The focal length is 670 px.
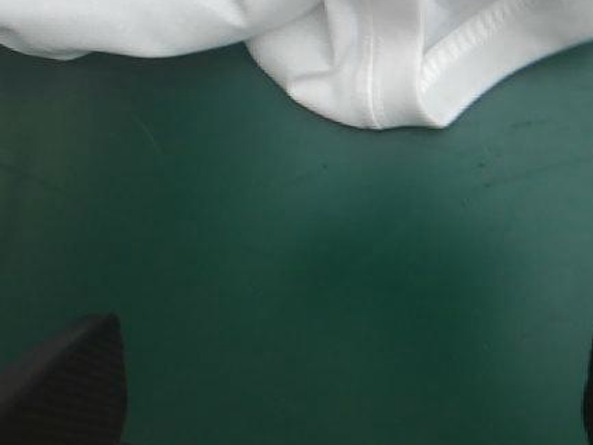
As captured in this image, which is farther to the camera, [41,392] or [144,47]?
[144,47]

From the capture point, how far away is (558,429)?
0.834 feet

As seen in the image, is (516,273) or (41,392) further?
(516,273)

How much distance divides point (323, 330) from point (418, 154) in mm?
78

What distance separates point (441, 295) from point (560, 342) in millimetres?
48

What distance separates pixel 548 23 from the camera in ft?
0.742

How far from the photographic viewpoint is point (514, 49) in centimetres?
23.7

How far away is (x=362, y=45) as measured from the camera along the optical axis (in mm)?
244

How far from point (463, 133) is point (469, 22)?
41 millimetres

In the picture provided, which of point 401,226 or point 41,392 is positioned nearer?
point 41,392

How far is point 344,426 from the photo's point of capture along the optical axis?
0.874 ft

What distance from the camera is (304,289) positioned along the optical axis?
26.5cm

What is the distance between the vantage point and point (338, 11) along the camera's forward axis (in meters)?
0.241

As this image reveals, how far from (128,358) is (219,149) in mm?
90

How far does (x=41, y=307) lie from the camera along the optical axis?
11.10 inches

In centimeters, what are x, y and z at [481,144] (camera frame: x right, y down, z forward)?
(7.0, -3.0, 25.2)

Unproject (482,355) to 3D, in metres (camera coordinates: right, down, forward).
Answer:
(0.071, 0.051, 0.257)

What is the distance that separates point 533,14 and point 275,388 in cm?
16.9

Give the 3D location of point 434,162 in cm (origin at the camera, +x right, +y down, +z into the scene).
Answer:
(5.3, -2.3, 25.5)

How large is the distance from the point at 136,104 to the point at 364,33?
0.095 metres

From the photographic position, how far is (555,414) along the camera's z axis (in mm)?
254
